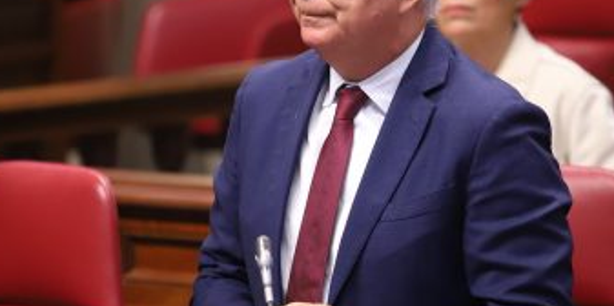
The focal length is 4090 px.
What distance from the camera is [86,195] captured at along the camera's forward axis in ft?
18.9

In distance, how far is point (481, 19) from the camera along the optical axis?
7623 millimetres

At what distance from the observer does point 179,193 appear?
21.4ft

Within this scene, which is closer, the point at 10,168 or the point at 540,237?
the point at 540,237

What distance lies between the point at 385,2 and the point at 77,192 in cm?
143

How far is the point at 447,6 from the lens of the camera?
7.63 metres

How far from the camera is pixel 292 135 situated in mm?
4648

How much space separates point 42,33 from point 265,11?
0.64m

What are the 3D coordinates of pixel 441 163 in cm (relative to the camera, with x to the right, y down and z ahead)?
(15, 1, 442)

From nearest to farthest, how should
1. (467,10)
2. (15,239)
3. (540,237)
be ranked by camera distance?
(540,237) → (15,239) → (467,10)

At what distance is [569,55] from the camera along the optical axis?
328 inches

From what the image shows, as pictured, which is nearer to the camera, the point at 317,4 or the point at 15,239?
the point at 317,4

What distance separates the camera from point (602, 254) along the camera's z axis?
564 centimetres

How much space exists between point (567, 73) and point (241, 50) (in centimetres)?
338

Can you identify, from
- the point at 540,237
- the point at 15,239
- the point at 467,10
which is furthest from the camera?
the point at 467,10

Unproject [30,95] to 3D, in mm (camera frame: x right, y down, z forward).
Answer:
(-546, -113, 8071)

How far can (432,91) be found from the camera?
4.52 metres

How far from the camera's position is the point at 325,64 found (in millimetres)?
4734

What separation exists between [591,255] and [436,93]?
1164 millimetres

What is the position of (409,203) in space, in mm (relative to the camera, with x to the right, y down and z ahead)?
(110, 54, 4422)

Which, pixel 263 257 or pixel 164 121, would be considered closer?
pixel 263 257

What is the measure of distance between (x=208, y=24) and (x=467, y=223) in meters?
6.43

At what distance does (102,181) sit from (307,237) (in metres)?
1.25
